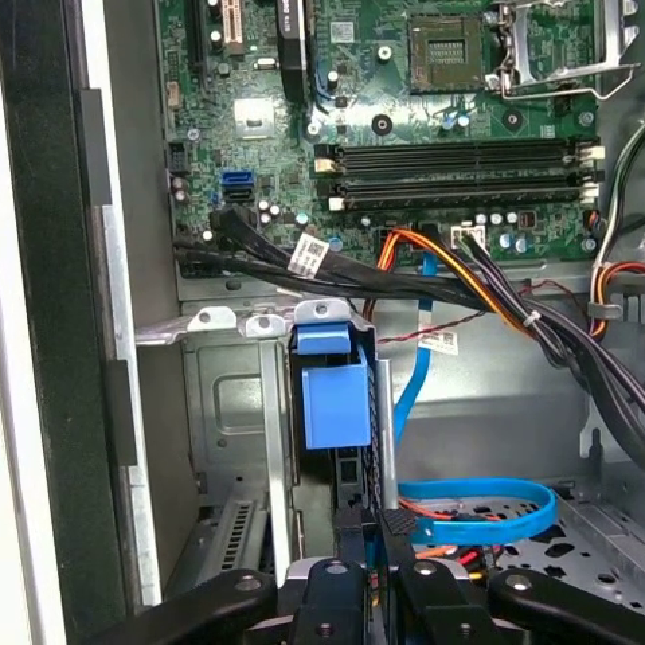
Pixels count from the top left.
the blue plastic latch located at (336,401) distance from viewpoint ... 6.7in
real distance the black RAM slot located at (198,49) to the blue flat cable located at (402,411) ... 8.6in
